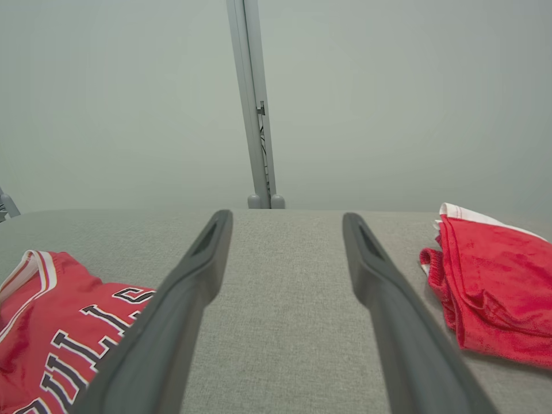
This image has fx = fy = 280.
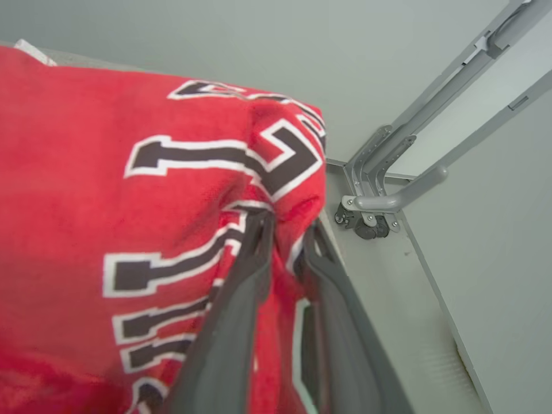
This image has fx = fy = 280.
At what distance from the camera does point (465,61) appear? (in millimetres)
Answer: 611
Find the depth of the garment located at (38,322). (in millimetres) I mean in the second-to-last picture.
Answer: 260
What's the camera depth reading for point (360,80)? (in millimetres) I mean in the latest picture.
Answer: 619
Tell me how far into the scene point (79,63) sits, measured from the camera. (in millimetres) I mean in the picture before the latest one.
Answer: 765
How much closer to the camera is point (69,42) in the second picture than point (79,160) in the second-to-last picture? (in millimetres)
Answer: 465
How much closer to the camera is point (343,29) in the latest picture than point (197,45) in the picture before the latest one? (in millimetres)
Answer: 158
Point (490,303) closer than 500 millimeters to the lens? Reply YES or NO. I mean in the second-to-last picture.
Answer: YES
